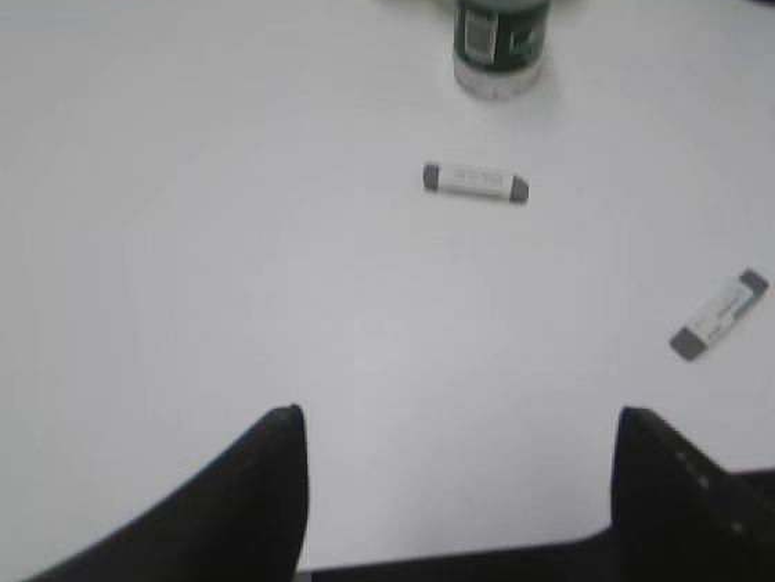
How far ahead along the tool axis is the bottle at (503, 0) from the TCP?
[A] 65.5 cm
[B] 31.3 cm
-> B
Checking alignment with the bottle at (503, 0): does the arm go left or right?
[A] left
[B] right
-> B
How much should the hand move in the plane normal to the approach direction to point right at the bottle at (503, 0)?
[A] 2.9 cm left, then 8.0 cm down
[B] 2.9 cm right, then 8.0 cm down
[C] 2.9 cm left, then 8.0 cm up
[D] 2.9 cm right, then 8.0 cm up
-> D
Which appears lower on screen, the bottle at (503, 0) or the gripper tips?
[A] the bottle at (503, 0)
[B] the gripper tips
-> B
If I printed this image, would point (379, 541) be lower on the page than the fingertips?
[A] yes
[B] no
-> A
